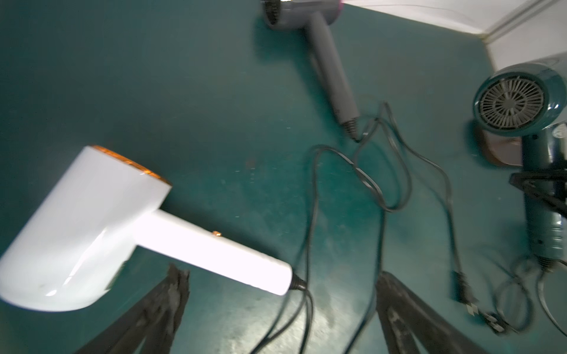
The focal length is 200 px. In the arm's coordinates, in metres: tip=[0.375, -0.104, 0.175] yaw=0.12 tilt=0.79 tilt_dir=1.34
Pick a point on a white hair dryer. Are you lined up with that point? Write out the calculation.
White hair dryer: at (92, 232)
Going straight down, the gripper lands at: (241, 253)
Gap right in the image ≈ -0.116 m
Gap up in the image ≈ 0.022 m
Image right, in the arm's axes = (cos(yaw), sin(yaw)) = (cos(0.12), sin(0.12)) = (0.993, 0.120)
Image up, in the arm's axes = (-sin(yaw), cos(yaw)) = (-0.120, 0.993)
Move = gap right × image right + gap up × image up = -0.116 × (0.993, 0.120) + 0.022 × (-0.120, 0.993) = (-0.118, 0.008) m
Target = tip + move = (0.375, -0.104) + (-0.118, 0.008) = (0.257, -0.096) m
Distance to move = √((-0.118)² + 0.008²) = 0.118 m
Lined up (within 0.02 m)? 0.118 ≥ 0.02, so no
